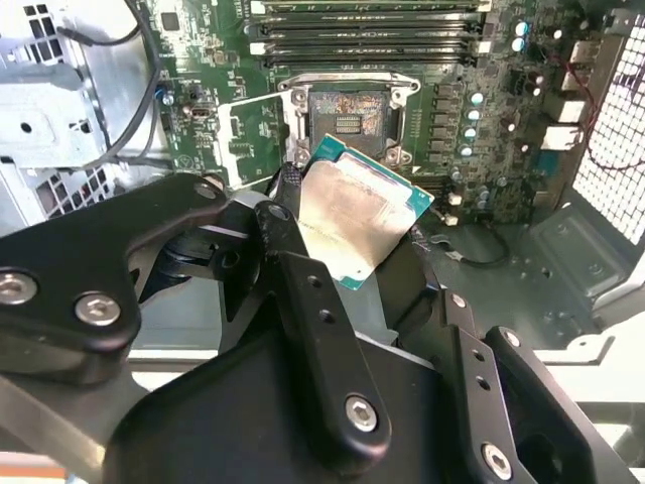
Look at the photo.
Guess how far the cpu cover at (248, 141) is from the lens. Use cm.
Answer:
31.4 cm
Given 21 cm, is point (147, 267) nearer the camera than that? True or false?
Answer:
True
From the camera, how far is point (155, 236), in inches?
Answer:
3.2 in
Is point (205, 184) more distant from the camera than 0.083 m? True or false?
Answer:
True
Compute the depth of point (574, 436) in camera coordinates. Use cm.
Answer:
8.4 cm
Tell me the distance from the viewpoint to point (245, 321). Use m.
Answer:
0.096 m
